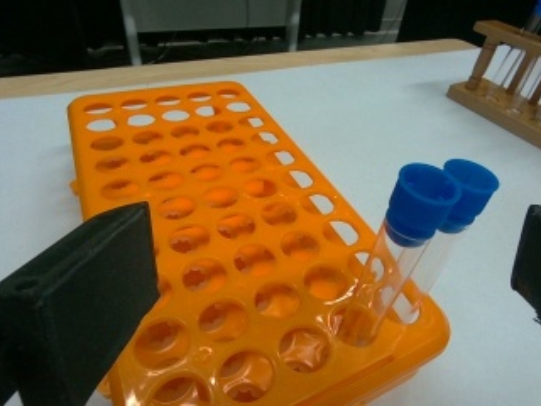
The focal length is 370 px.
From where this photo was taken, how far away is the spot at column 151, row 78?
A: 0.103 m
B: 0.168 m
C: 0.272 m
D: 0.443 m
D
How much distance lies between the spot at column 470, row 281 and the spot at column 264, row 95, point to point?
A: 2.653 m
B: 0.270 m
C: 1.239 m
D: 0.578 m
B
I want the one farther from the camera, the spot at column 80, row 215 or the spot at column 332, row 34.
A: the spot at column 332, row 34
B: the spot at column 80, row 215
A
